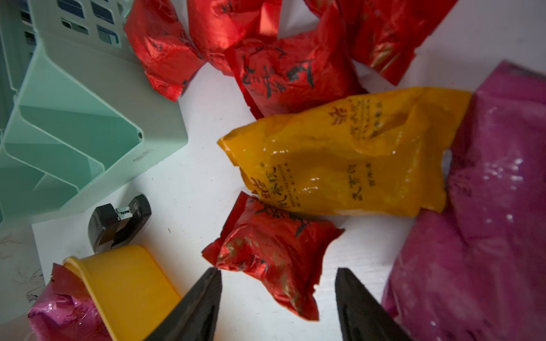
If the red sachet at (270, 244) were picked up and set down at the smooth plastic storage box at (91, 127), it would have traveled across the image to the left.
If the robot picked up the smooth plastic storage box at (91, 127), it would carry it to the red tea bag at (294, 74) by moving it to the right in the frame.
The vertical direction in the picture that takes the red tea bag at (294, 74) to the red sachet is down.
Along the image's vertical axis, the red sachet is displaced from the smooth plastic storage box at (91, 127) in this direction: down.
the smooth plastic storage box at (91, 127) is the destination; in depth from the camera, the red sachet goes farther
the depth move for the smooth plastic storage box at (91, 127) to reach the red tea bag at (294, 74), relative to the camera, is closer
